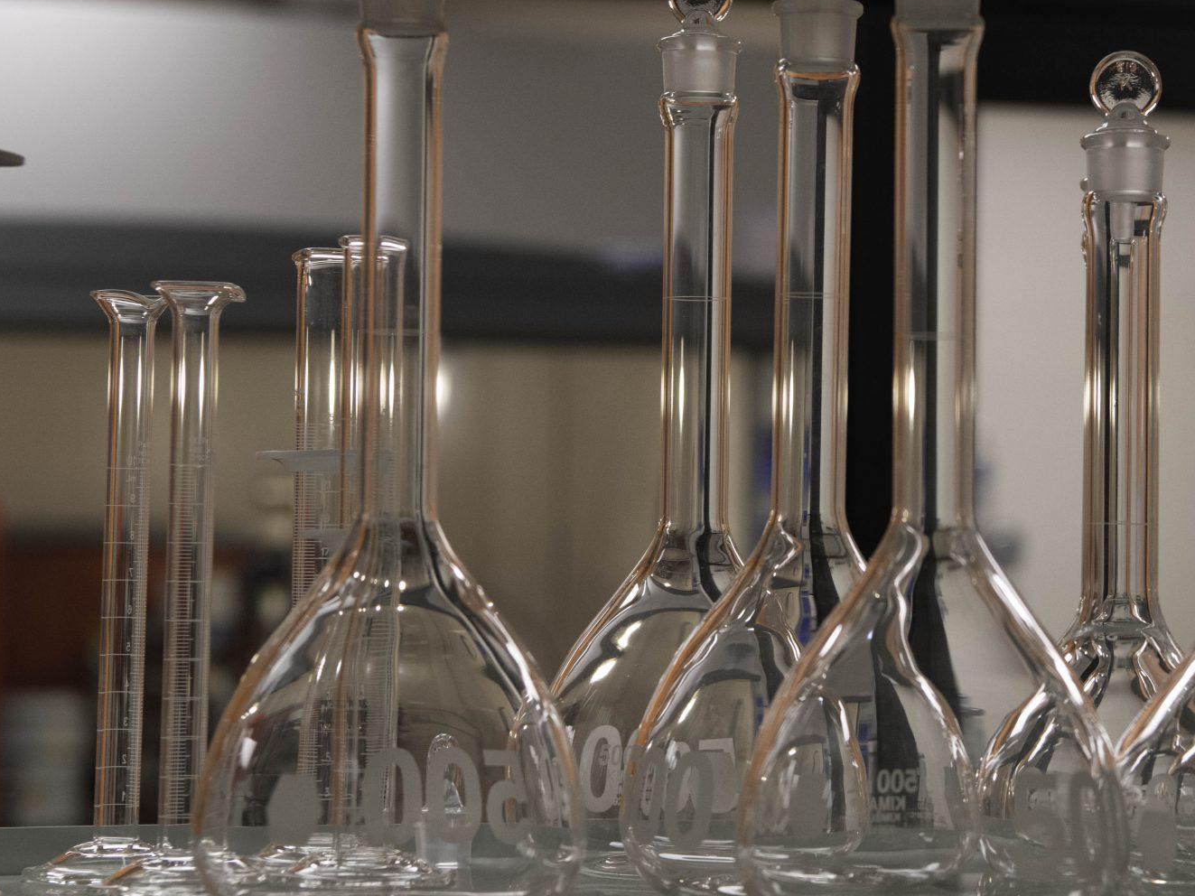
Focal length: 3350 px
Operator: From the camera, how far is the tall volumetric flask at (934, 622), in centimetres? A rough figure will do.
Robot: 92 cm, roughly.
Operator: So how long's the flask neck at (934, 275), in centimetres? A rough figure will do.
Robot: Maybe 14 cm.
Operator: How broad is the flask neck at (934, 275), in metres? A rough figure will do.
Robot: Best guess: 0.02 m.
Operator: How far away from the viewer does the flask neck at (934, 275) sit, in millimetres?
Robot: I'd estimate 921 mm.
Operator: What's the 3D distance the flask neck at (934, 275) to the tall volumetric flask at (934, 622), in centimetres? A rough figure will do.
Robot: Around 10 cm, point to point.
